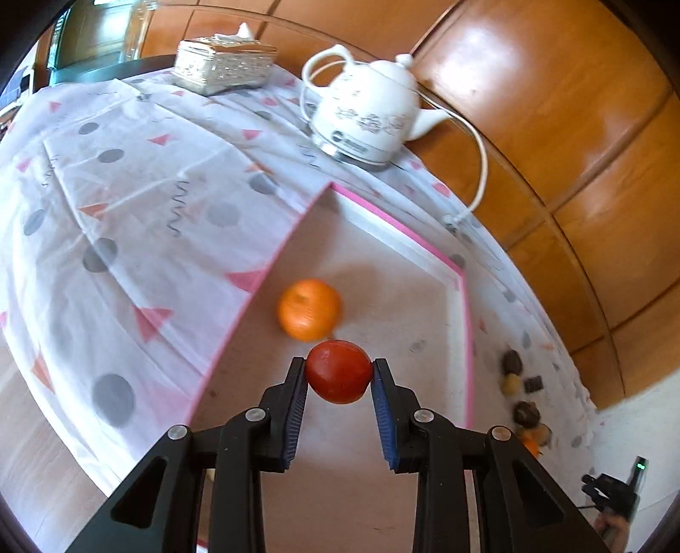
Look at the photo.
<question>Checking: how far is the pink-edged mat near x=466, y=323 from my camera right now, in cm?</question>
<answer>23.9 cm</answer>
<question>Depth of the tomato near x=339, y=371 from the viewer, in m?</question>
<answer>0.104 m</answer>
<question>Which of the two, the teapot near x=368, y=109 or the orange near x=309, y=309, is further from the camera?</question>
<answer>the teapot</answer>
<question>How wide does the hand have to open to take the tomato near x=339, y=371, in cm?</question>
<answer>3.0 cm</answer>
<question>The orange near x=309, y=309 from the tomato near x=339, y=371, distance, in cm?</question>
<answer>5.5 cm</answer>
